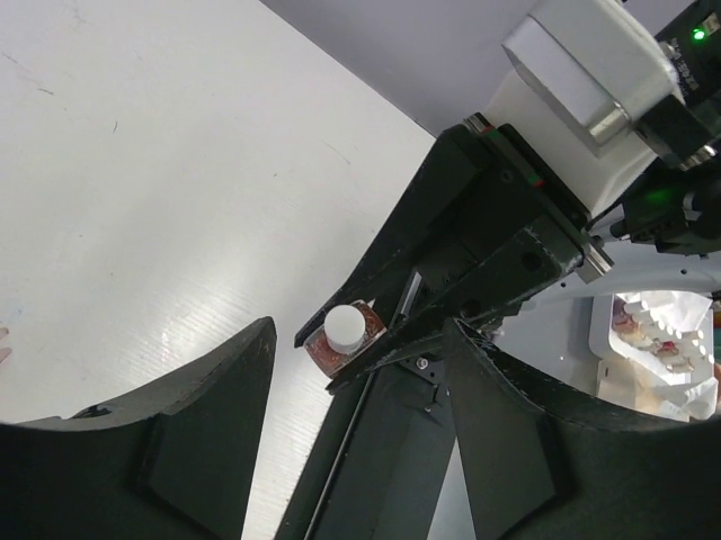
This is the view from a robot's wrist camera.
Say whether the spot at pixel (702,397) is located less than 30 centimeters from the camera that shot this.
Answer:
nope
